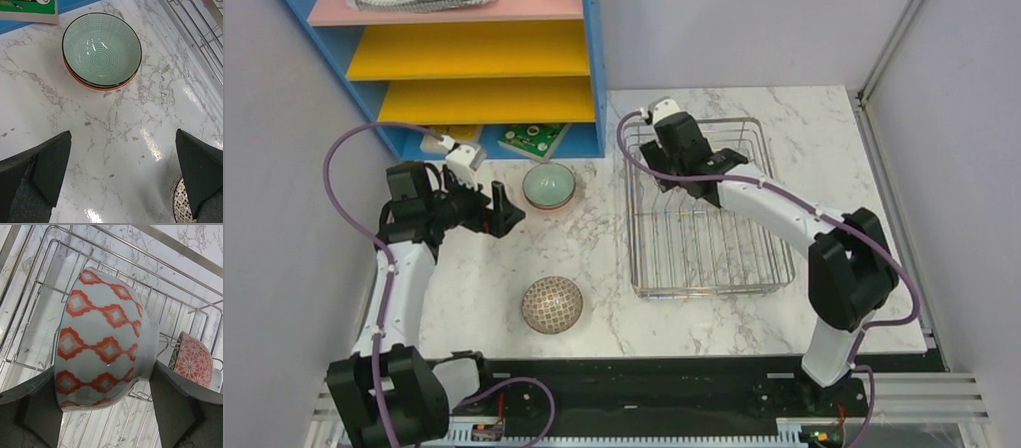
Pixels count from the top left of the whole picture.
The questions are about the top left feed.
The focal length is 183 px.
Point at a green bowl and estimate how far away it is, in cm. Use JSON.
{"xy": [101, 48], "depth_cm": 29.8}
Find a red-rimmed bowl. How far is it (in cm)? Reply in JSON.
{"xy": [98, 86], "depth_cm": 24.9}
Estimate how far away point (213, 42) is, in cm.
39.2
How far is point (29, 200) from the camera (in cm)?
8.5
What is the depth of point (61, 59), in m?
0.314
